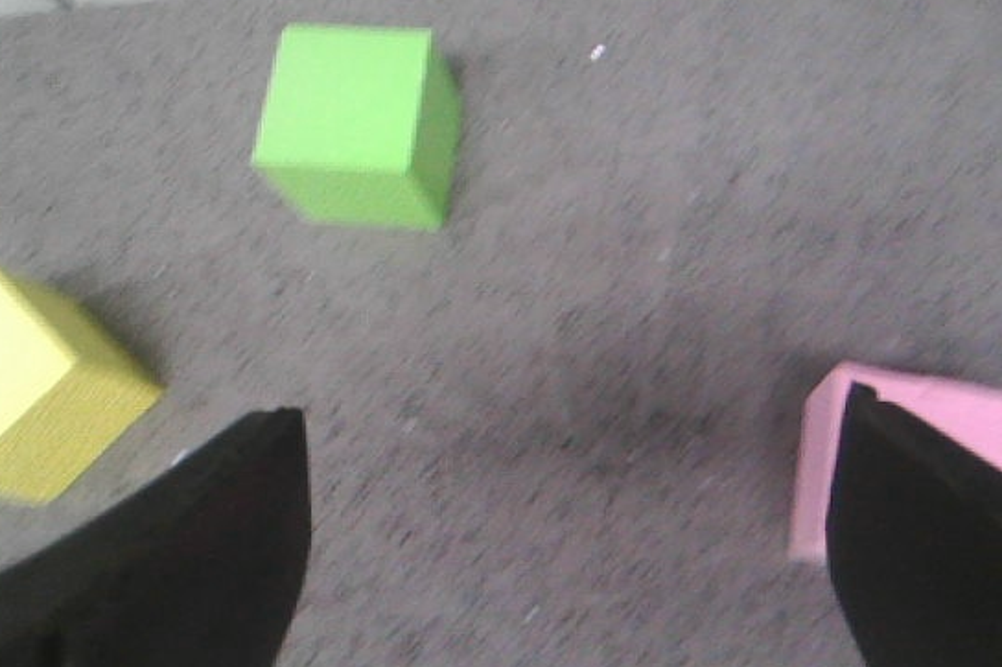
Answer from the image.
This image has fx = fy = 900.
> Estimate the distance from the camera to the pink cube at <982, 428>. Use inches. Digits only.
11.2
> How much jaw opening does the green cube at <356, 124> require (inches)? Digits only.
3.4
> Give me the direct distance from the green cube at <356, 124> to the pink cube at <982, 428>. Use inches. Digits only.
9.5
